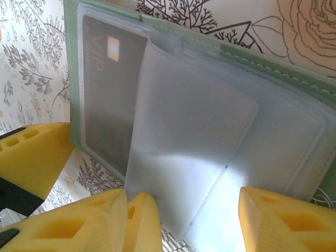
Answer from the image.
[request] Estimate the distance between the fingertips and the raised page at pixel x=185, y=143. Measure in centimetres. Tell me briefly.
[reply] Roughly 2.3 centimeters.
